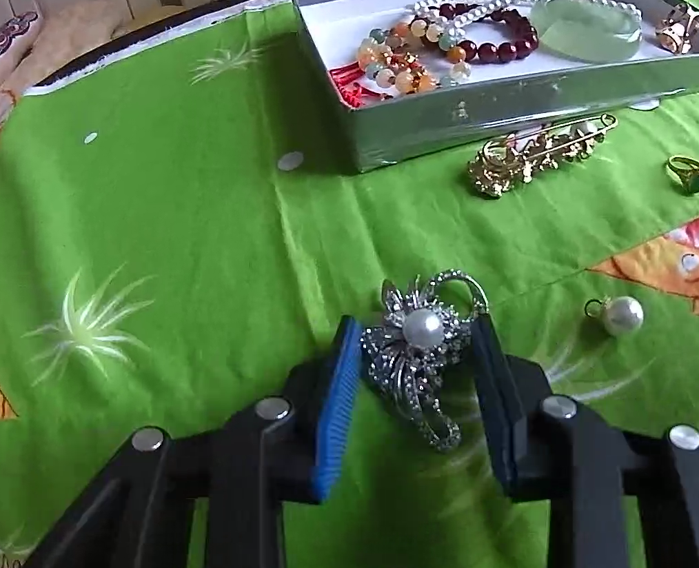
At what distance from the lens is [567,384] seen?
0.115 meters

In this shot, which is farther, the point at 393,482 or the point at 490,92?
the point at 490,92

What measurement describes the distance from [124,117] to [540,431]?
0.283 m

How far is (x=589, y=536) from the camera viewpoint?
47mm

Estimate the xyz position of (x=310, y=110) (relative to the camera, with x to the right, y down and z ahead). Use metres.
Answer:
(-0.022, -0.088, 0.204)

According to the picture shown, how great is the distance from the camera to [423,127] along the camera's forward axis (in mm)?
160

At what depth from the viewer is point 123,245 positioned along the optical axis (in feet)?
0.571

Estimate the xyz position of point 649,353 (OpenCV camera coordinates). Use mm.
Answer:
(97, 27, 113)

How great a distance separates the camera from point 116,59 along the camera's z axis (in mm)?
301

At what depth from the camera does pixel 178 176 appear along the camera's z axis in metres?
0.194

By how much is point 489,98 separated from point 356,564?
0.173m

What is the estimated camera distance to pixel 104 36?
26.68 inches

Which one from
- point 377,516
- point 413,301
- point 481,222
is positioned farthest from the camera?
point 481,222

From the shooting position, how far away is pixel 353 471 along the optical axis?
0.113m

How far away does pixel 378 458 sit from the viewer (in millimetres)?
114

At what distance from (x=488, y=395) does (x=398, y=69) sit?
6.94 inches

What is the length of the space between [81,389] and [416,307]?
0.130 m

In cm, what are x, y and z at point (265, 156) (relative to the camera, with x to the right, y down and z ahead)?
(-4.0, -5.8, 19.0)

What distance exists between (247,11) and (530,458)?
0.370 meters

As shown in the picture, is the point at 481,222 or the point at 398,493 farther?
the point at 481,222

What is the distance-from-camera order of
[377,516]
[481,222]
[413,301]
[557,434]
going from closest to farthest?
1. [557,434]
2. [377,516]
3. [413,301]
4. [481,222]

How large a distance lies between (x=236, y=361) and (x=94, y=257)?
0.311 feet

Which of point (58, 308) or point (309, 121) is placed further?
point (309, 121)
